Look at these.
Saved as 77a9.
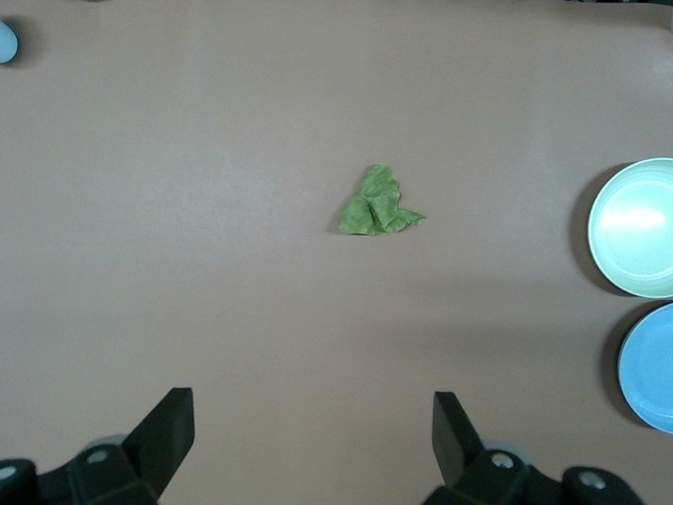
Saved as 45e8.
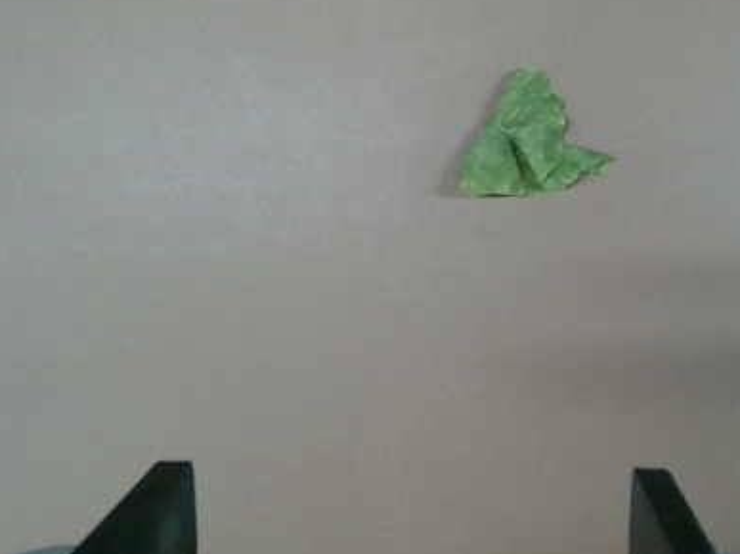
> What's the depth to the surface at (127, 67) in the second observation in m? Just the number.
0.628
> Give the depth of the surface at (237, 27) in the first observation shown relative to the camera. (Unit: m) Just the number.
0.592
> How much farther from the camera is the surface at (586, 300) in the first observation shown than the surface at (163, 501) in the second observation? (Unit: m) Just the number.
0.451
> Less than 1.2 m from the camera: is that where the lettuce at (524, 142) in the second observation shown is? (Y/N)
Y
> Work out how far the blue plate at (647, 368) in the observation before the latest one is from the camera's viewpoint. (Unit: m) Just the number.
0.588
